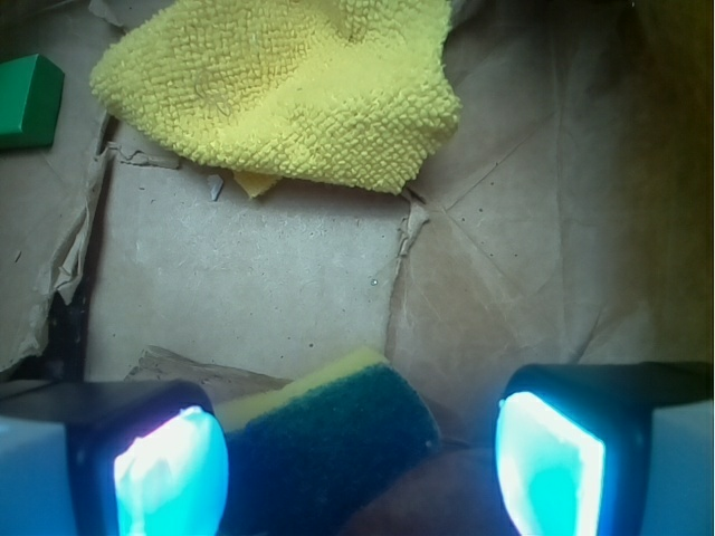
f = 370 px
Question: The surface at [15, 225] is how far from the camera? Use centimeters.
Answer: 12.3 cm

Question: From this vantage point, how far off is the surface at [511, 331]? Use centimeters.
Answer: 11.8 cm

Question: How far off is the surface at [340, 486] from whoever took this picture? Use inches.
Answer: 3.2 in

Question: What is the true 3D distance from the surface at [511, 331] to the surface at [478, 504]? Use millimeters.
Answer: 55 mm

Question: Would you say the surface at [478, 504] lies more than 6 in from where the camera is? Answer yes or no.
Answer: no

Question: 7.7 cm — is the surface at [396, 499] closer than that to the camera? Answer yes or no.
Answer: no

